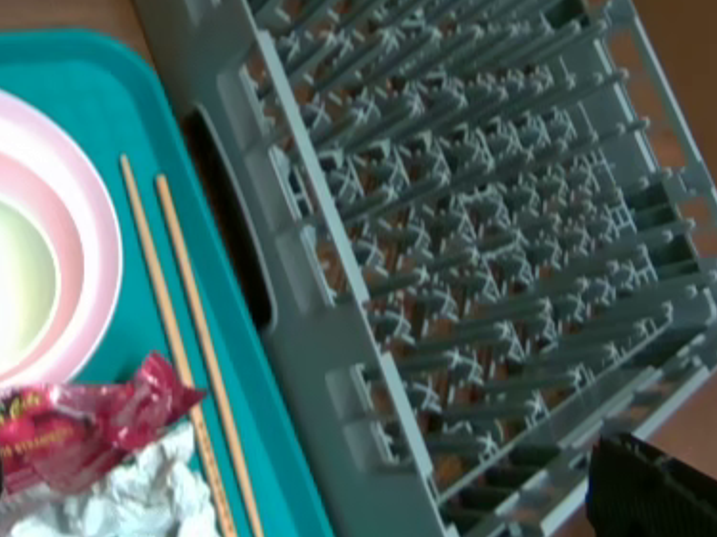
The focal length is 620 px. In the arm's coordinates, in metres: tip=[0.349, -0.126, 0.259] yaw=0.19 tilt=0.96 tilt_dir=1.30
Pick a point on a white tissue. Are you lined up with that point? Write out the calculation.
White tissue: pixel (148, 505)
Going straight down, the gripper lands at: (22, 463)
Gap right in the image ≈ 0.065 m
Gap up in the image ≈ -0.018 m
Image right, in the arm's axes = (cos(yaw), sin(yaw)) = (cos(0.19), sin(0.19)) = (0.982, 0.189)
Image up, in the arm's axes = (-sin(yaw), cos(yaw)) = (-0.189, 0.982)
Move = gap right × image right + gap up × image up = 0.065 × (0.982, 0.189) + (-0.018) × (-0.189, 0.982) = (0.067, -0.005) m
Goal = tip + move = (0.349, -0.126) + (0.067, -0.005) = (0.416, -0.131) m
Distance to move = √(0.067² + (-0.005)²) = 0.067 m
Lined up (within 0.02 m)? 0.067 ≥ 0.02, so no
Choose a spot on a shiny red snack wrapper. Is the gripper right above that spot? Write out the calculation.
Shiny red snack wrapper: pixel (71, 427)
Going straight down, the gripper lands at: (22, 463)
Gap right in the image ≈ 0.023 m
Gap up in the image ≈ 0.018 m
Image right, in the arm's axes = (cos(yaw), sin(yaw)) = (cos(0.19), sin(0.19)) = (0.982, 0.189)
Image up, in the arm's axes = (-sin(yaw), cos(yaw)) = (-0.189, 0.982)
Move = gap right × image right + gap up × image up = 0.023 × (0.982, 0.189) + 0.018 × (-0.189, 0.982) = (0.019, 0.022) m
Goal = tip + move = (0.349, -0.126) + (0.019, 0.022) = (0.368, -0.104) m
Distance to move = √(0.019² + 0.022²) = 0.029 m
Lined up (within 0.02 m)? 0.029 ≥ 0.02, so no
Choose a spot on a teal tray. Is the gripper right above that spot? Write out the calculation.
Teal tray: pixel (67, 69)
Going straight down, the gripper lands at: (22, 463)
Gap right in the image ≈ -0.002 m
Gap up in the image ≈ 0.229 m
Image right, in the arm's axes = (cos(yaw), sin(yaw)) = (cos(0.19), sin(0.19)) = (0.982, 0.189)
Image up, in the arm's axes = (-sin(yaw), cos(yaw)) = (-0.189, 0.982)
Move = gap right × image right + gap up × image up = -0.002 × (0.982, 0.189) + 0.229 × (-0.189, 0.982) = (-0.045, 0.225) m
Goal = tip + move = (0.349, -0.126) + (-0.045, 0.225) = (0.304, 0.099) m
Distance to move = √((-0.045)² + 0.225²) = 0.229 m
Lined up (within 0.02 m)? 0.229 ≥ 0.02, so no
